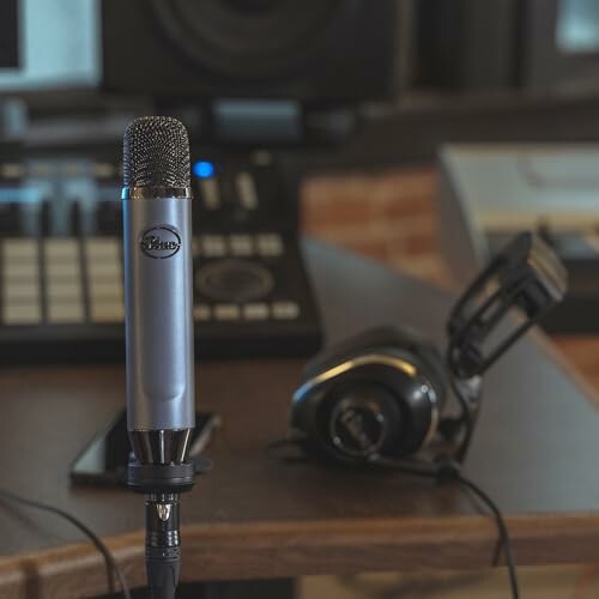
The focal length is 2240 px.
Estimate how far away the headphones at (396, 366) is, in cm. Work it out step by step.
Endpoints: (297, 438), (567, 277)
Real size ≈ 21.5 cm
Apparent size = sqrt((567 - 297)^2 + (438 - 277)^2) = 314 px
Depth = focal length * real size / apparent size = 2240 * 21.5 / 314 = 153.4 cm
